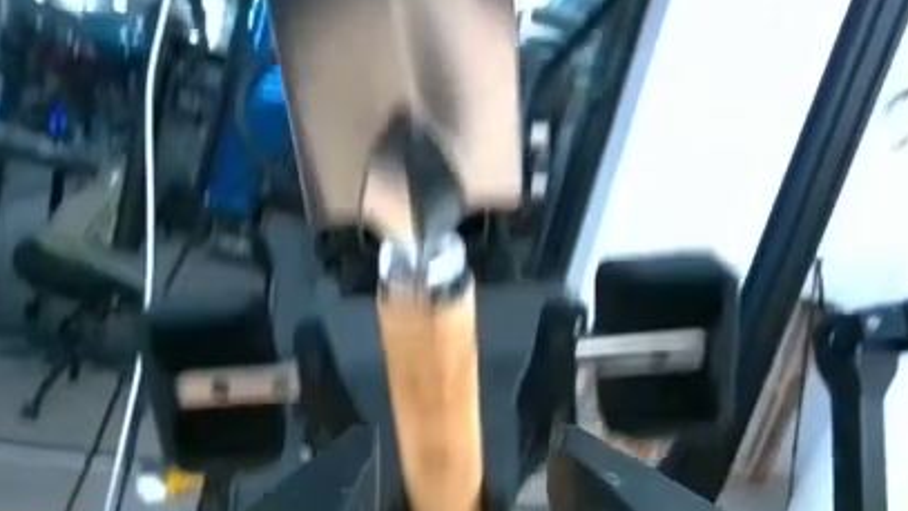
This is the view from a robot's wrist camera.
**How much must you move, and which ways, to put your fingers on the light wooden handle at (424, 326) (meters)? Digits only. Count right and up and forward as positive.**
-0.005, 0.012, 0.024

**How far in front of the tool tip does the metal ferrule at (424, 275) sit along the approach axis, ignoring sideways offset (meters)? Digits only.**
0.024

**Tell me the sideways distance I'd have to cover to line up with the metal ferrule at (424, 275). Measure in meters. Digits only. Positive means right.**
-0.005

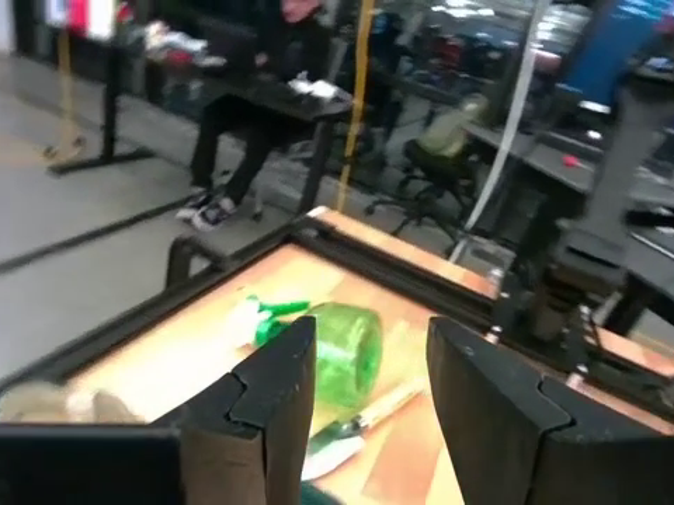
**How much must you move, and which ways, to put your fingers on the light wooden handle at (388, 404) (meters)? Digits only. Use signs: + is right and up and forward.**
0.045, -0.220, 0.256

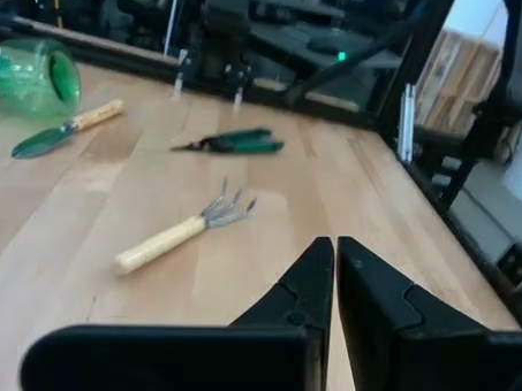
**How much must you move, and which ways, to put your fingers on the translucent green spray bottle at (29, 76) (meters)? Digits only. Count right and up and forward as positive.**
-0.305, 0.032, 0.324

